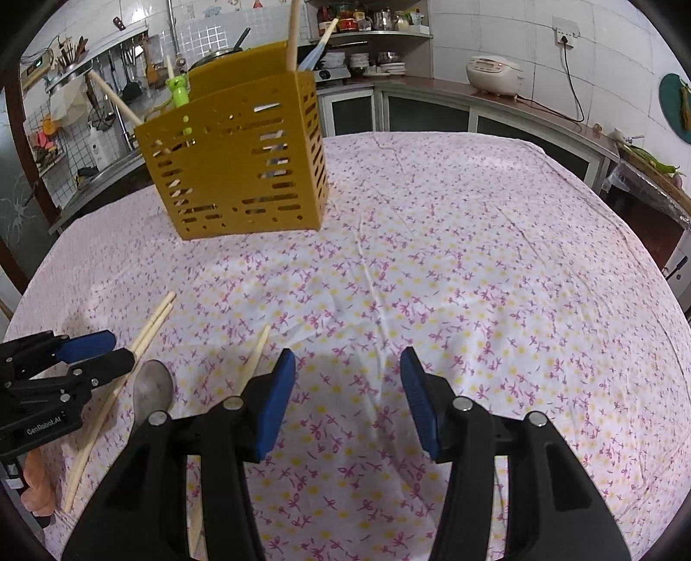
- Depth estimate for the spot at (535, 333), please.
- 13 cm
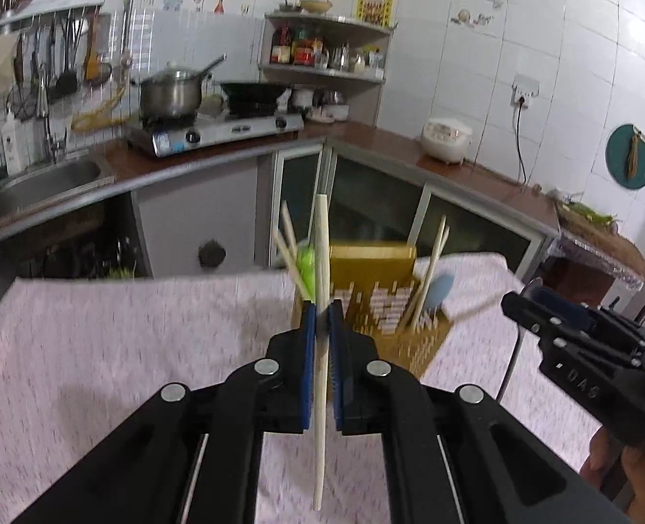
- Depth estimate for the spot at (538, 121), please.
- 111 cm
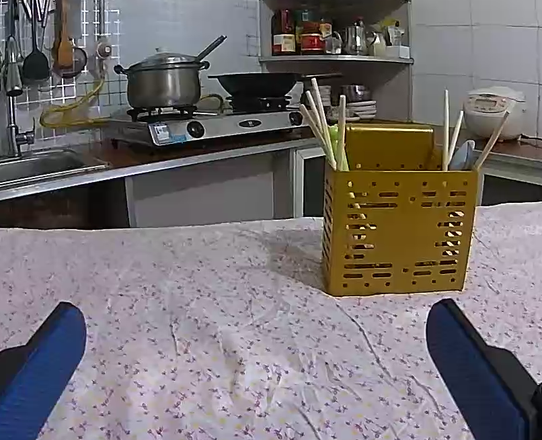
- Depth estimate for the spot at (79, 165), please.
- 103 cm
